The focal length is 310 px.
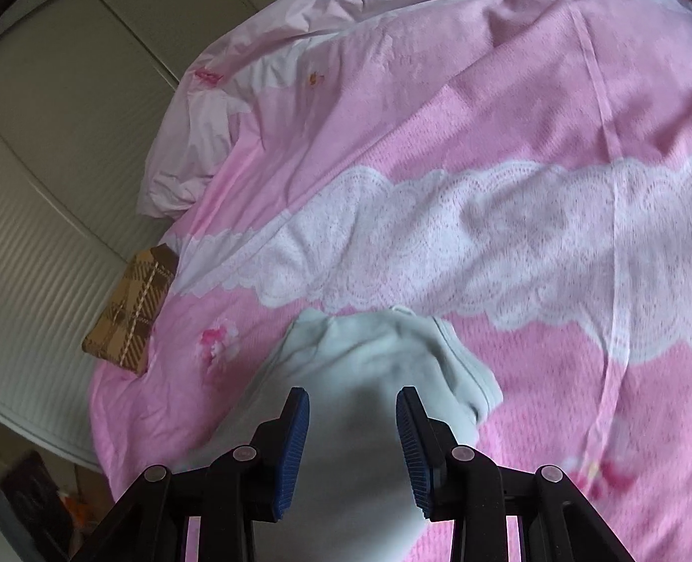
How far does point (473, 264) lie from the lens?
0.20 metres

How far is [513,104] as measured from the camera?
0.20 m

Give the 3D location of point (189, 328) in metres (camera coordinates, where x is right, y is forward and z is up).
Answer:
(-0.197, 0.349, -0.055)

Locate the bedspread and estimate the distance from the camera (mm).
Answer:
[497, 120], 215 mm

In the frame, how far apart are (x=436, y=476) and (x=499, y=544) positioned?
28 millimetres

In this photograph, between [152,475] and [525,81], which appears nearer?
[152,475]

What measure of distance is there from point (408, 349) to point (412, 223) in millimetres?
100

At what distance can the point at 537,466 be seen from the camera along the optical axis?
111mm

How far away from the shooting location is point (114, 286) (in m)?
1.09

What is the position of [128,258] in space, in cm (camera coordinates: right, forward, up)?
(-98.2, 114.4, 13.0)

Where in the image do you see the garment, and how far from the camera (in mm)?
(372, 369), 177 mm

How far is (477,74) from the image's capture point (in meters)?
0.22

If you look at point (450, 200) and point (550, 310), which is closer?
point (550, 310)

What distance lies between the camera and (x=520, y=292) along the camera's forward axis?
17.0 centimetres

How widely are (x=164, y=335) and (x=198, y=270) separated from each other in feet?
0.41

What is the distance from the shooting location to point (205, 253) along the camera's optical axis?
18.92 inches

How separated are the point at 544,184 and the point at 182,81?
0.68m

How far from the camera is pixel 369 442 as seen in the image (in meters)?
0.15

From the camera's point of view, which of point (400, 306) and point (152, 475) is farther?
point (400, 306)
